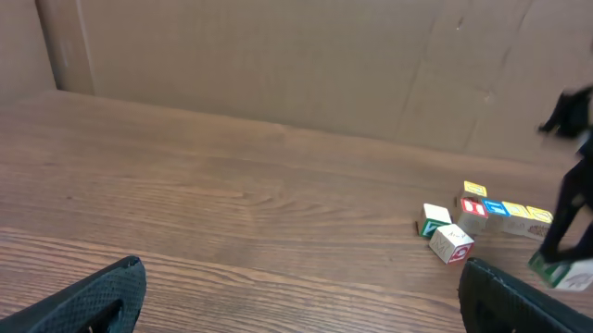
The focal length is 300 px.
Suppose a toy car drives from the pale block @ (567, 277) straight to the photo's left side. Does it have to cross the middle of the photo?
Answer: Yes.
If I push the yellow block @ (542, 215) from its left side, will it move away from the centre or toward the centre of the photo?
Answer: Away from the centre.
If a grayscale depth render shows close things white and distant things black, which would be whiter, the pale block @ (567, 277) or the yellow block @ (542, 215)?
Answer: The pale block.
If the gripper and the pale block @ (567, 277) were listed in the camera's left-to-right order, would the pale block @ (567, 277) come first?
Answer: No.
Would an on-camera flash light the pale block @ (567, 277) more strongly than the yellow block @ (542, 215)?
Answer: Yes.
